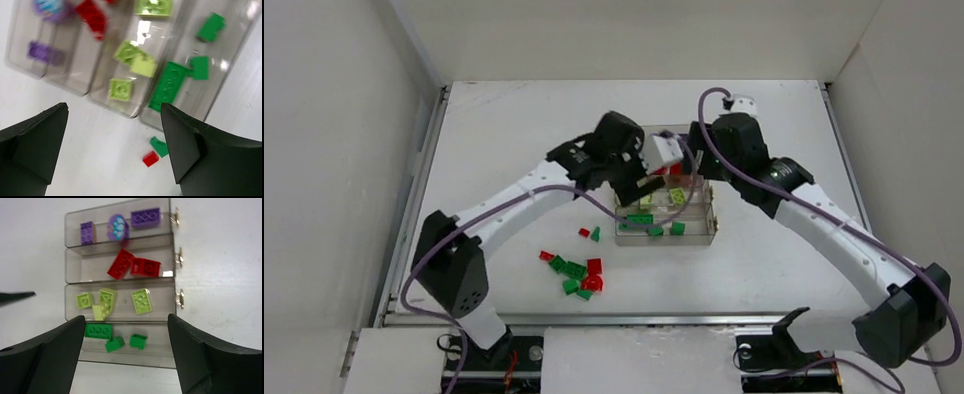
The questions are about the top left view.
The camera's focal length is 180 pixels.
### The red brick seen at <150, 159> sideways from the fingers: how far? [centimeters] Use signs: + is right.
+5.7

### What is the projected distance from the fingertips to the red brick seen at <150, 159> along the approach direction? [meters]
0.017

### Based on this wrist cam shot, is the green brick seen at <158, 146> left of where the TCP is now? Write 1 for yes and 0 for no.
0

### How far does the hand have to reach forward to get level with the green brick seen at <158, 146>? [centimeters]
3.0

